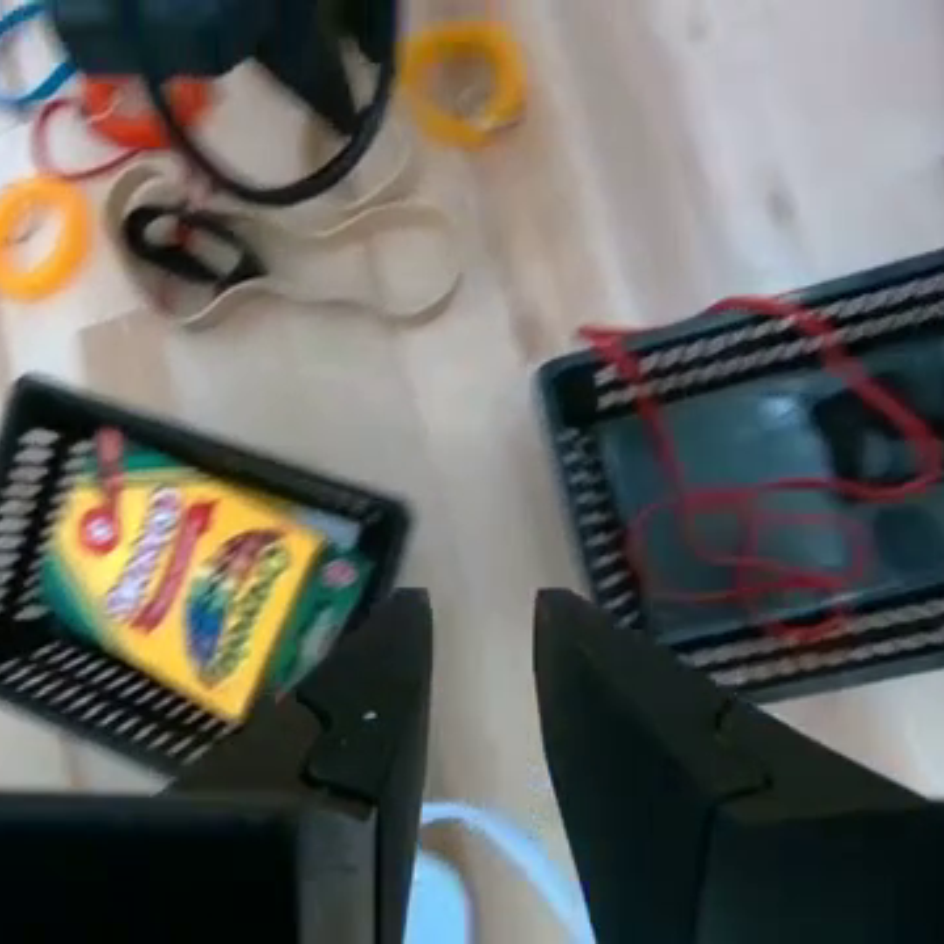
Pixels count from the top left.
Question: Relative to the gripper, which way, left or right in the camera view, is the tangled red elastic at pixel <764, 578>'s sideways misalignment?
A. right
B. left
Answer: A. right

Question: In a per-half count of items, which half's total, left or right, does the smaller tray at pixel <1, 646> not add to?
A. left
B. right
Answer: B. right

